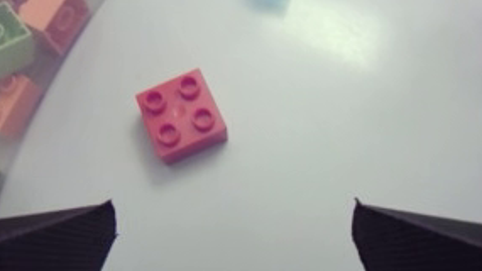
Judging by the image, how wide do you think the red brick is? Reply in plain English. The red brick: about 3.2cm.
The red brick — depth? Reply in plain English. Looks like 16.3cm.
